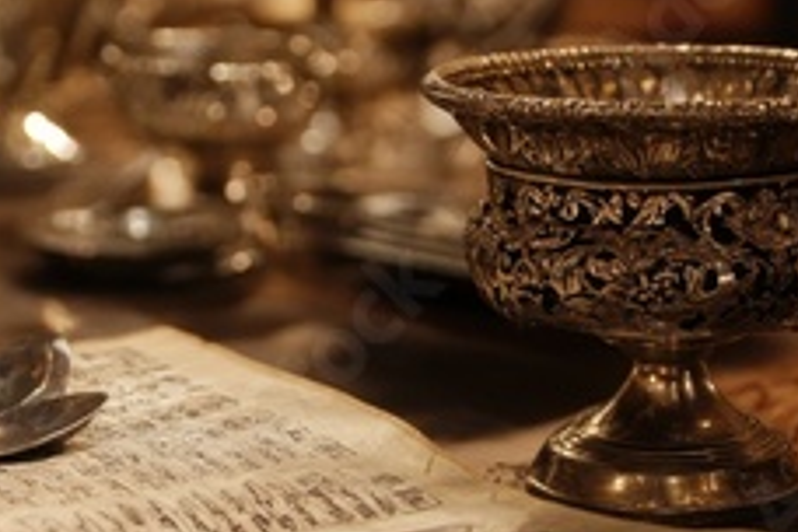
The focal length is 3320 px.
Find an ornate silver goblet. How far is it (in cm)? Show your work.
Pixel: (670, 243)
Opposite edges: (670, 47), (670, 519)
Apparent size = 519 - 47 = 472 px
True size ≈ 12.1 cm
Distance = focal length * true size / apparent size = 3320 * 12.1 / 472 = 85.1 cm
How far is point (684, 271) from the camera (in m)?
0.841
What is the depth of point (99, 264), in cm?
119.8
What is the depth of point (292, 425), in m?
0.925
